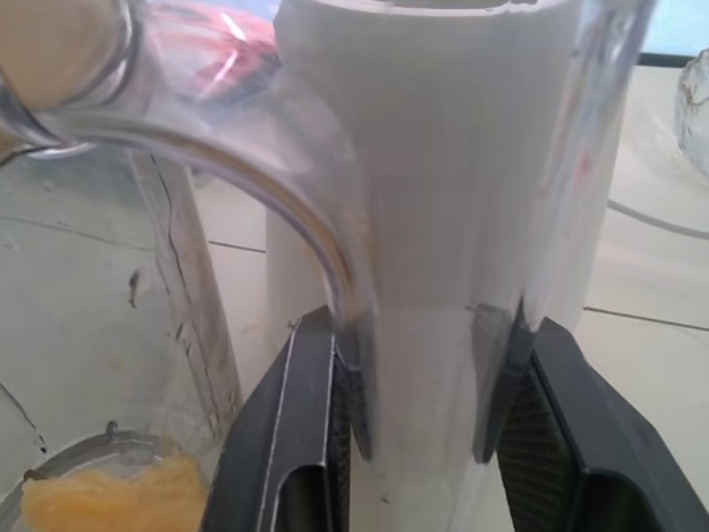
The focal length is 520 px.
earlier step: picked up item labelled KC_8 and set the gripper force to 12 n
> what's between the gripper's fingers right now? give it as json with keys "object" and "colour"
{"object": "clear see-through container or tube", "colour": "clear"}
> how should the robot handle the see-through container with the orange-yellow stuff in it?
keep it upright and move it slowly so the stuff inside doesn't tip out.
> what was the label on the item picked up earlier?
the item was labelled KC_8.
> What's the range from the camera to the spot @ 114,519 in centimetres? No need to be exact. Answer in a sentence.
Seen from the camera, the spot @ 114,519 lies at a depth of 12 cm.
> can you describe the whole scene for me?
a gripper with two dark fingers is around a clear, shiny piece in the middle, with a white cylinder-like shape showing behind or through it. to the left there's a see-through container with something soft and orange-yellow at the bottom, and something reddish and shiny is up near the top. the surface behind is pale with thin dark lines across it.
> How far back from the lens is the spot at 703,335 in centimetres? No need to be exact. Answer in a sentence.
The camera sees the spot at 703,335 at a depth of 25 cm.
